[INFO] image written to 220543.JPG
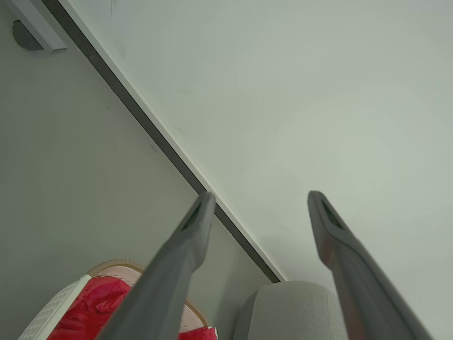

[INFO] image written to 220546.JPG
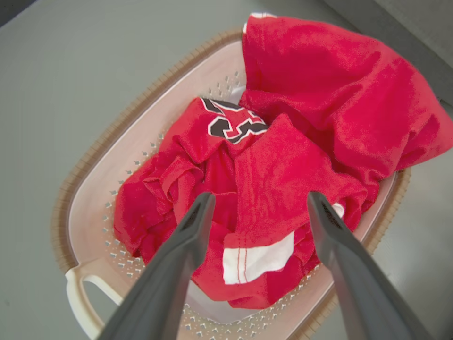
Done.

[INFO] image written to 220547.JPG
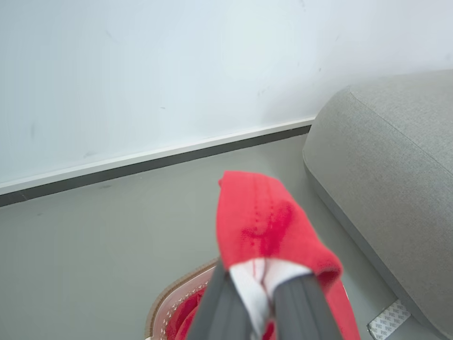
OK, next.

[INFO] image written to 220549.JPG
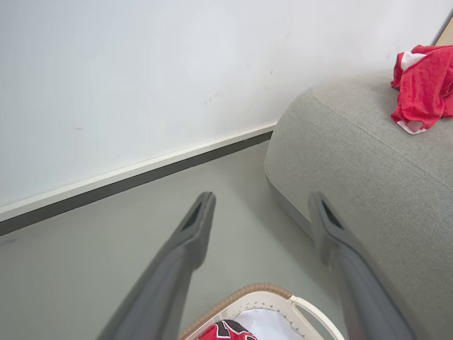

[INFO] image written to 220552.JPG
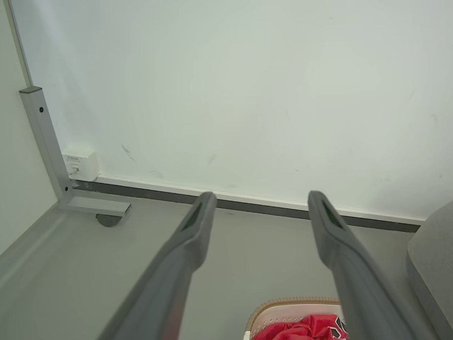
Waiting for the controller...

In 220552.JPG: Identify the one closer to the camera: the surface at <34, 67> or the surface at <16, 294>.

surface at <16, 294>

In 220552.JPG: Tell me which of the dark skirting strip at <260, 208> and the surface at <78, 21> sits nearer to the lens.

surface at <78, 21>

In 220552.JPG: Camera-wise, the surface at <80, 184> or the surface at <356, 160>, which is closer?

surface at <356, 160>

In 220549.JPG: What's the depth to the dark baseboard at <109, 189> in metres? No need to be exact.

0.60

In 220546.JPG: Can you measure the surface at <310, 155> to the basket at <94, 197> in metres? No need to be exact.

0.21

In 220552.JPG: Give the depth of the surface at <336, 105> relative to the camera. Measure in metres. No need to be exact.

0.61

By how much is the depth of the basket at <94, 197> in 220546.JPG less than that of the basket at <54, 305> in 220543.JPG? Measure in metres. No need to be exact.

0.06

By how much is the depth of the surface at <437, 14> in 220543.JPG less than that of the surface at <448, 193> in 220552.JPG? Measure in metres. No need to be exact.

0.28

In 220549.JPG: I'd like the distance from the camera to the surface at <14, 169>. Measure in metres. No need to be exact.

0.45

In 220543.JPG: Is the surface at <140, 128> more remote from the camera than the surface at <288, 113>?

yes

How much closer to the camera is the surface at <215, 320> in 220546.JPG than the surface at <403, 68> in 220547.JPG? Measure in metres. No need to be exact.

0.59

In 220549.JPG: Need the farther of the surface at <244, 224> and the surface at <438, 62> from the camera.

surface at <244, 224>

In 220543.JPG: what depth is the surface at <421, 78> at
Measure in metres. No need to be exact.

0.49

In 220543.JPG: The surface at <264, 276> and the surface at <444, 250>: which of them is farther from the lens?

surface at <264, 276>

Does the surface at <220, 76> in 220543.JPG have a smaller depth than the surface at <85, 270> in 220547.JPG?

no

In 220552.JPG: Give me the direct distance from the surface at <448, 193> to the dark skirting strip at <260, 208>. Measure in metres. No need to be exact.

0.67

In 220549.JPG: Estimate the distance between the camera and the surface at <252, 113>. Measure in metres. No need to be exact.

0.73

